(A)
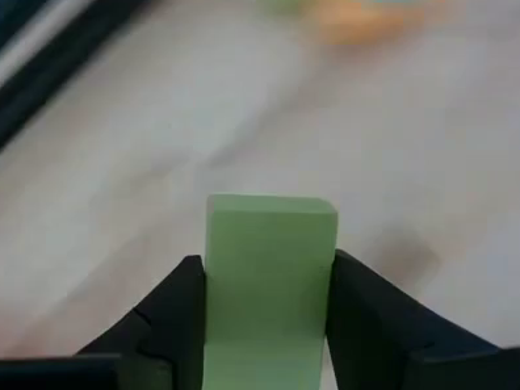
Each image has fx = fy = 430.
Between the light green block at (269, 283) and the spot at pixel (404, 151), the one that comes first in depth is the light green block at (269, 283).
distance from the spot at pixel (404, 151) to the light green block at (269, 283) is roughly 168 millimeters
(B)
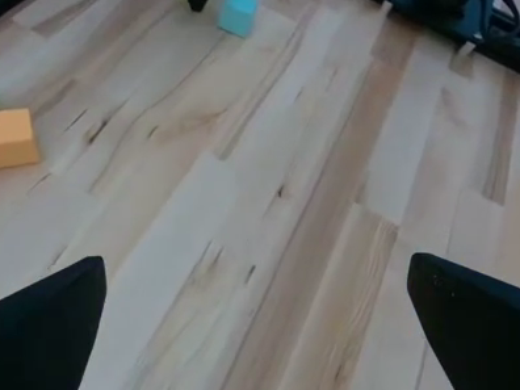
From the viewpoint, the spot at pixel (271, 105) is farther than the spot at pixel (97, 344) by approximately 146 millimeters.
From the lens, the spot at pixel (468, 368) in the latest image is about 89 millimeters away.
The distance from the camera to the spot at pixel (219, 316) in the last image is 289 millimeters.
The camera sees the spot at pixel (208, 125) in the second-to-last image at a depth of 248 millimeters.
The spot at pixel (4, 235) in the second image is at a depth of 273 millimeters.
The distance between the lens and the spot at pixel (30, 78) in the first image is 238 millimeters.
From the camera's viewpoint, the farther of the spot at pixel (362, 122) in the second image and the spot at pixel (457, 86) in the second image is the spot at pixel (457, 86) in the second image.
